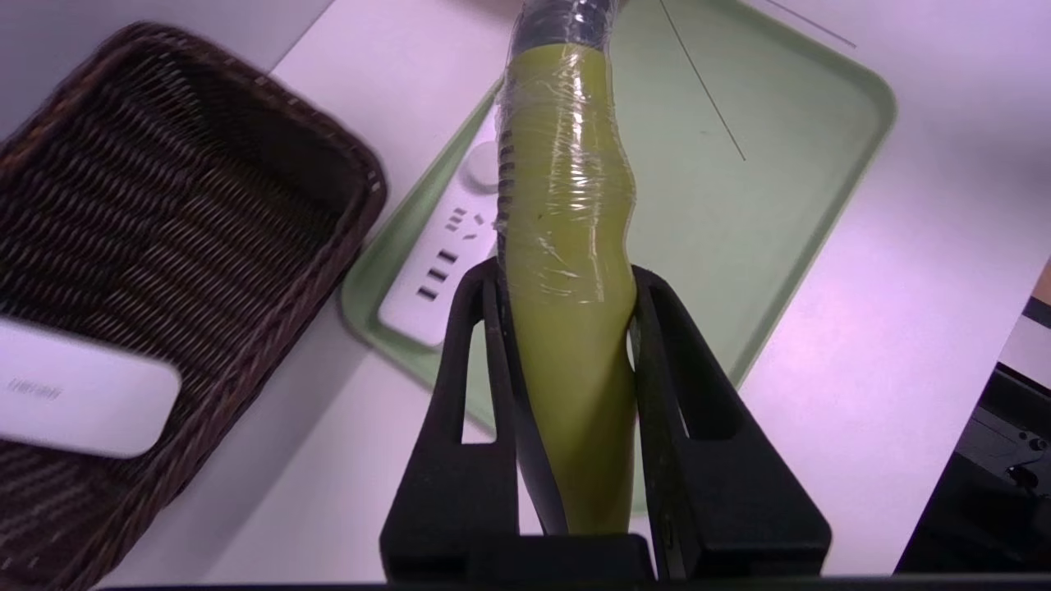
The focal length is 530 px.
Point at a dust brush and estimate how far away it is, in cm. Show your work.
Pixel: (568, 245)
Edge pixels: (504, 267), (631, 266)
Size in pixels = √((631 − 504)² + (267 − 266)²) = 127 px
Physical size ≈ 2.5 cm
Distance from the camera = focal length × physical size / size in pixels = 530 × 2.5 / 127 = 10.4 cm
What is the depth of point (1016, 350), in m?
0.441
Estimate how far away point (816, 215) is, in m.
0.386
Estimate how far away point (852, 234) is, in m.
0.383
